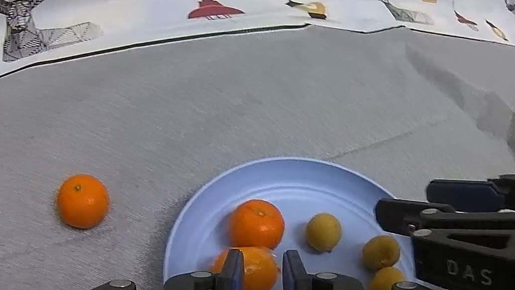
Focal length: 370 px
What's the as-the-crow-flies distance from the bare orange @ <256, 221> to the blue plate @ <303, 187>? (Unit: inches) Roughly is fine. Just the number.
3

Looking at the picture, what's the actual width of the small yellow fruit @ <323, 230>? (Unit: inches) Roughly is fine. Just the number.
1

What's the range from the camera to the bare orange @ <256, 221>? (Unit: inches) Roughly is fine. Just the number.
9

